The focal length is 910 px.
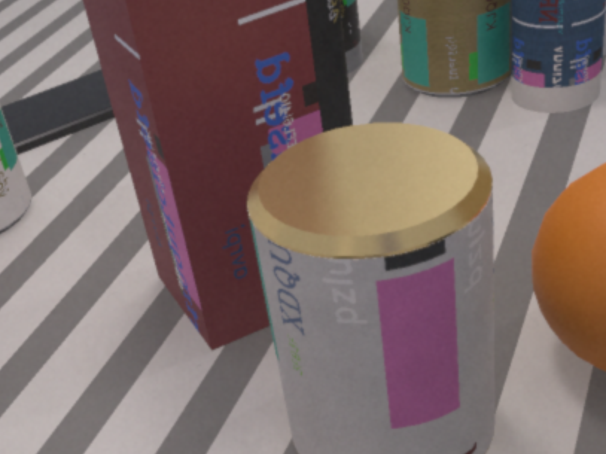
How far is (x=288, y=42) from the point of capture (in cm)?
34.3

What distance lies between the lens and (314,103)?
1.182ft

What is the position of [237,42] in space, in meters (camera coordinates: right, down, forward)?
(-0.024, -0.067, 0.332)

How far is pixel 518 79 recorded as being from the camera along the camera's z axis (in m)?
0.529

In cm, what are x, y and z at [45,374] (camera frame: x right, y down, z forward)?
(-11.5, 6.6, 39.3)

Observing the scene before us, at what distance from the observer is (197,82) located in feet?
1.088

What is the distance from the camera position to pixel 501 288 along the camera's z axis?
0.405 meters

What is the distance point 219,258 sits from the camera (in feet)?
1.218

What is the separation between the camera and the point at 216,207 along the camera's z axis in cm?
36.0

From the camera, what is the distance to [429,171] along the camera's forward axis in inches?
11.02

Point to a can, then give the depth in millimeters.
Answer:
(381, 302), 264 millimeters
